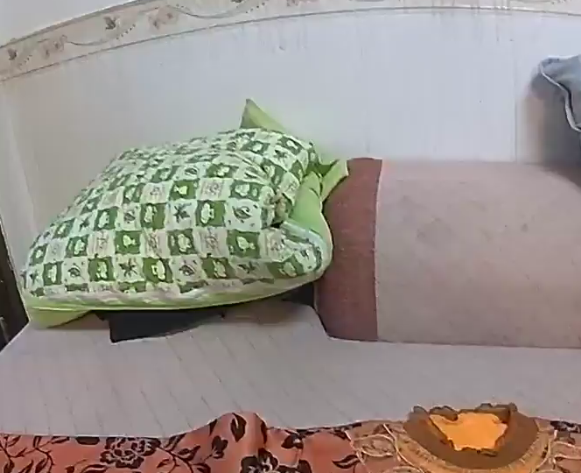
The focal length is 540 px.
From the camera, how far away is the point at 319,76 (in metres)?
1.050

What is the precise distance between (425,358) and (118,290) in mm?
452

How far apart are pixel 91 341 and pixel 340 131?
618 mm

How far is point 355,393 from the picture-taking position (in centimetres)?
63.9

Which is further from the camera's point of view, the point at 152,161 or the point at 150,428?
the point at 152,161

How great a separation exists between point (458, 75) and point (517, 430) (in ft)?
2.316

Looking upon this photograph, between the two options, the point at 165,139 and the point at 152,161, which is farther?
the point at 165,139

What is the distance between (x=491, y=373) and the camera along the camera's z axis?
666 mm

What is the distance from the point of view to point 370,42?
1009mm

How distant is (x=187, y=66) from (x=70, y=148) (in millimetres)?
360

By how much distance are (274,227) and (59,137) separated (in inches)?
30.00

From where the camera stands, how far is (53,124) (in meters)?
1.214

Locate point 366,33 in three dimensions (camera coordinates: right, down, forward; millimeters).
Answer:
(148, -403, 1007)

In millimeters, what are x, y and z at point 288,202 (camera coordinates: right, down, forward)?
(-3, -51, 820)

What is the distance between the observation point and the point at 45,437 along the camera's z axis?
56.5 cm

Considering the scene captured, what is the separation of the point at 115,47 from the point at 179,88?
0.192m

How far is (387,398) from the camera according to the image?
0.626 m

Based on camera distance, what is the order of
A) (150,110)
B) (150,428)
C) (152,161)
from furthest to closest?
(150,110)
(152,161)
(150,428)

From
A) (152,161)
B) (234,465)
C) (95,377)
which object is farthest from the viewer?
(152,161)

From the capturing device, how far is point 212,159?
0.765 meters

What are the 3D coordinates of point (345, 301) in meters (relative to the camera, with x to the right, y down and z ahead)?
(0.083, 0.098, 0.813)

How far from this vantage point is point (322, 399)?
631 mm

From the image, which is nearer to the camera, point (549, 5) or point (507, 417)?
point (507, 417)
